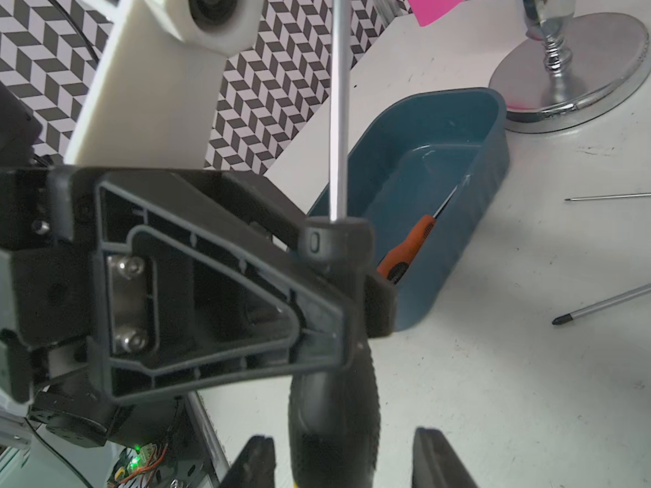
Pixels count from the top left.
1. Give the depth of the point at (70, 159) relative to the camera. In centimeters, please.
11.1 centimeters.
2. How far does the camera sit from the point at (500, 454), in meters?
0.239 meters.
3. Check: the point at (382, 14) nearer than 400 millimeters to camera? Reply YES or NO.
NO.
